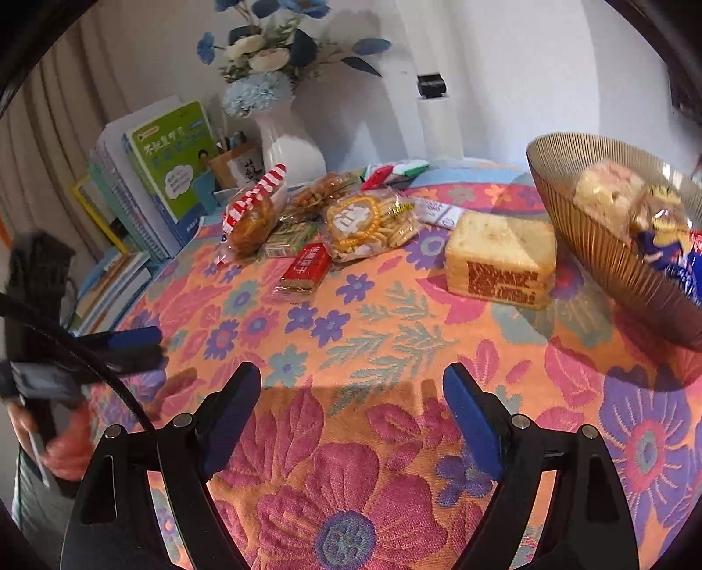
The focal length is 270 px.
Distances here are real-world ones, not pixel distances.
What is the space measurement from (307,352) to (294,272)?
0.08m

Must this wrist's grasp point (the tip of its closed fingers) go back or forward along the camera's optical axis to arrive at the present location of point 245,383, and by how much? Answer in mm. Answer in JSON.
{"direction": "back", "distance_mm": 35}

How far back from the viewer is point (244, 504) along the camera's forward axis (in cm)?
11.1

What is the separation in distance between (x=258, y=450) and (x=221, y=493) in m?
0.04

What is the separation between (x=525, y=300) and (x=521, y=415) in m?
0.10

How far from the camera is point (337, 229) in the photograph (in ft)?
0.72

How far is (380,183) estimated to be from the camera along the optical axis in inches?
9.48

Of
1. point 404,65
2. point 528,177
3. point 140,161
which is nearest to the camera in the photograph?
point 528,177

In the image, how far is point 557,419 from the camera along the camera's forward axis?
0.10 metres

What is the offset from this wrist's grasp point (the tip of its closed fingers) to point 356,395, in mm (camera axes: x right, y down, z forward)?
(3, 23, 19)

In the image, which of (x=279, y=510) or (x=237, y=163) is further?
(x=237, y=163)

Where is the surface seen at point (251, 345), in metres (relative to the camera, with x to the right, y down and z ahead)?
(-0.078, 0.042, 0.202)

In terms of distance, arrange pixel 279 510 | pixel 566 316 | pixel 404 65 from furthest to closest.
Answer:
pixel 404 65 → pixel 566 316 → pixel 279 510

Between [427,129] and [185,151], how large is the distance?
41.5 centimetres

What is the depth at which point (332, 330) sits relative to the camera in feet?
0.62

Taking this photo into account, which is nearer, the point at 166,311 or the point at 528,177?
the point at 528,177

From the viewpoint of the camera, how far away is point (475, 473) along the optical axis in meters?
0.10

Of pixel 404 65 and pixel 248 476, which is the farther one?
pixel 404 65

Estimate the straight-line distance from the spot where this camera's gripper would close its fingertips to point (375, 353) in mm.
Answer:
39

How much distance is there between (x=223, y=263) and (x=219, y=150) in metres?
0.26

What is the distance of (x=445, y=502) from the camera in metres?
0.09

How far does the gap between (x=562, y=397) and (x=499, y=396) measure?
38mm

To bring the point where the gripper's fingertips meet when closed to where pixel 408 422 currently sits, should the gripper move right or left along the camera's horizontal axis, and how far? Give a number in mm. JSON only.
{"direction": "right", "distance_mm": 30}

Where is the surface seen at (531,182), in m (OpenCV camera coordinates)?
(0.189, -0.115, 0.216)

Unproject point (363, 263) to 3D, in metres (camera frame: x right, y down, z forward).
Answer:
(0.012, -0.025, 0.231)

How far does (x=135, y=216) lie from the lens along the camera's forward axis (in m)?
0.37

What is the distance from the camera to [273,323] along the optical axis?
212mm
